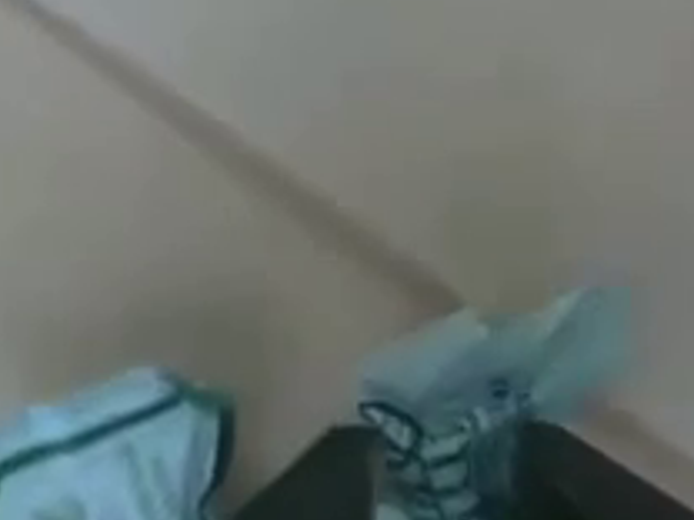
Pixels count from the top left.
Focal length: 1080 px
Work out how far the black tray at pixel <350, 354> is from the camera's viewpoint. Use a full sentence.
I can't tell, because I don't see any black tray.
